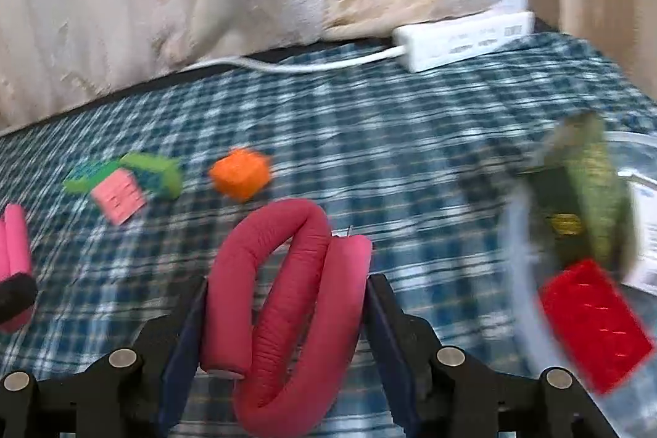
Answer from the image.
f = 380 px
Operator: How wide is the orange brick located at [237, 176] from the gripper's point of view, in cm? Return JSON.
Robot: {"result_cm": 4.1}
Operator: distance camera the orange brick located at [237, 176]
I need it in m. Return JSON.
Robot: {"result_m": 0.266}
